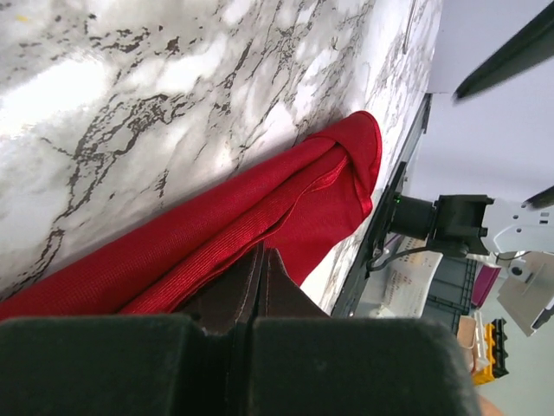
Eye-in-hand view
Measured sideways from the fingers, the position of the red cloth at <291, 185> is 1.1 centimeters to the right.
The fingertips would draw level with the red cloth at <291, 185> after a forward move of 2.0 centimeters.
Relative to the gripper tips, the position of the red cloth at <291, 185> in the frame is higher.
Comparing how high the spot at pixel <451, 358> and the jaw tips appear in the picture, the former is lower.
